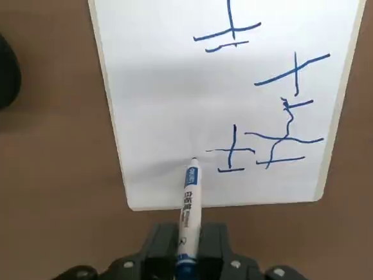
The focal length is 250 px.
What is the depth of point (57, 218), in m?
0.282
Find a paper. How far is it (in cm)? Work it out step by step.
Pixel: (191, 77)
Endpoints: (109, 105), (342, 105)
Apparent size = 342 - 109 = 233 px
Actual size ≈ 22.1 cm
Distance from the camera = focal length × actual size / apparent size = 250 × 22.1 / 233 = 23.7 cm
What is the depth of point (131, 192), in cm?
27.0
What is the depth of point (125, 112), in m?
0.231
